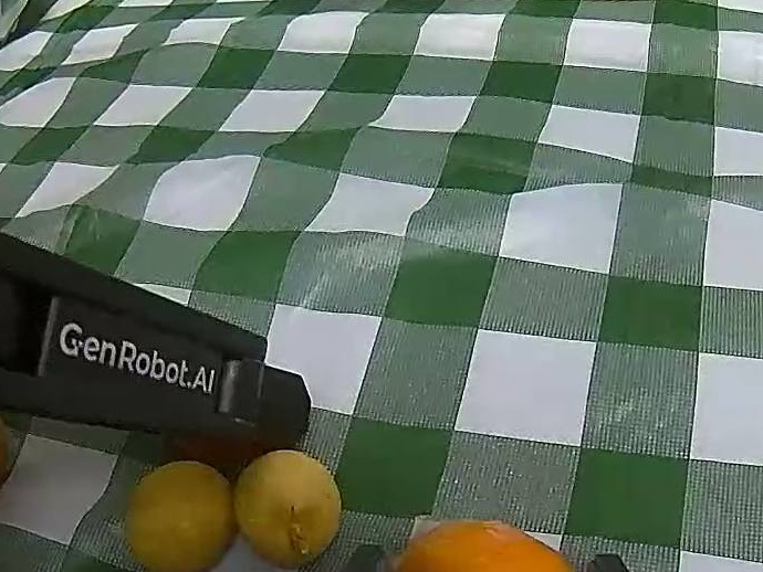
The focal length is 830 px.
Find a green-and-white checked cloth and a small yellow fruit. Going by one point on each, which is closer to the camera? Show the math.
Green-and-white checked cloth: at (733, 102), depth ~ 29.0 cm
Small yellow fruit: at (285, 500), depth ~ 18.3 cm
Depths: 18.3 < 29.0
Answer: small yellow fruit
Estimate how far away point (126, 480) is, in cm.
20.4
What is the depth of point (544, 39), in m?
0.315
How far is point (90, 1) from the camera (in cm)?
38.9
